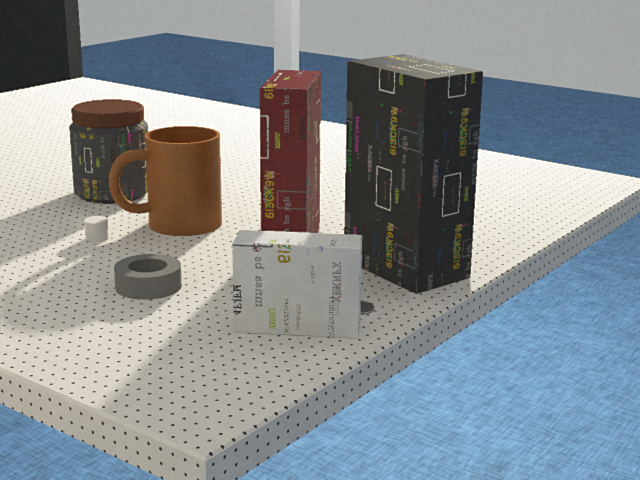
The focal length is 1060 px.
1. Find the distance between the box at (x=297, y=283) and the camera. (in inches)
30 inches
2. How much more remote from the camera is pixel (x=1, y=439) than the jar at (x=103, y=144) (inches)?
42 inches
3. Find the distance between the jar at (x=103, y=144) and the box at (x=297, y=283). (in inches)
15 inches
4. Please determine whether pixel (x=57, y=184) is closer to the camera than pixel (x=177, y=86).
yes
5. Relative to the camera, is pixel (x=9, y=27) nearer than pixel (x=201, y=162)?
no
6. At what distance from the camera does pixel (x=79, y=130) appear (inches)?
42 inches
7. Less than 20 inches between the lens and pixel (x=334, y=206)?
no
